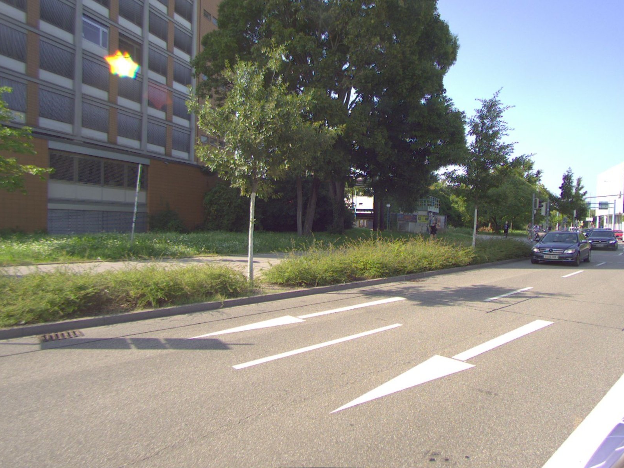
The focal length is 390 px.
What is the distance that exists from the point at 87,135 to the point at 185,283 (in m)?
33.3

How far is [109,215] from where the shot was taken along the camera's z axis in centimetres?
2233

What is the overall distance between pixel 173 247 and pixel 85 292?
7823 mm

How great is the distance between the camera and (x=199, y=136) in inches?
350

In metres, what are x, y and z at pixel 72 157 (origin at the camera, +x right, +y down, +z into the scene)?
(-12.46, -3.83, 20.44)

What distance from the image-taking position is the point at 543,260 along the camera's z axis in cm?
1756

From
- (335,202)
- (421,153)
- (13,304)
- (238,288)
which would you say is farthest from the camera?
(335,202)

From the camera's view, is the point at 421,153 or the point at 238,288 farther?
the point at 421,153

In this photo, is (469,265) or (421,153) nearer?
(469,265)

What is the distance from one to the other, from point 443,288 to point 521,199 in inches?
1799

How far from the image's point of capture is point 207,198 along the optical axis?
28.0 metres

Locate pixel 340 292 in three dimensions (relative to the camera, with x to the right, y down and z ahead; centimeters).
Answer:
(66, 130, 889)

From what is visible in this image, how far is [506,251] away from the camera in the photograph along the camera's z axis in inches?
648

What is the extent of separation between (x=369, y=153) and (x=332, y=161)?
3.33 metres

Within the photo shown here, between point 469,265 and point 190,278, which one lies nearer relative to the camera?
point 190,278

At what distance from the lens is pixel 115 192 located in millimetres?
22740

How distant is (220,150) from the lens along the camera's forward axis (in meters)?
8.65

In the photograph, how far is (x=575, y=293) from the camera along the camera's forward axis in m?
8.91

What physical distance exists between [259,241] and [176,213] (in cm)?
1043

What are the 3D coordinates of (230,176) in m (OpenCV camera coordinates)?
(-1.83, -1.25, 8.75)

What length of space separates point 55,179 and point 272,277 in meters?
16.3

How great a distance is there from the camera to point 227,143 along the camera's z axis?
7.49m

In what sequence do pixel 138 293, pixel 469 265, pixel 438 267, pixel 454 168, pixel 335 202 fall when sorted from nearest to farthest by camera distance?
pixel 138 293
pixel 438 267
pixel 469 265
pixel 454 168
pixel 335 202
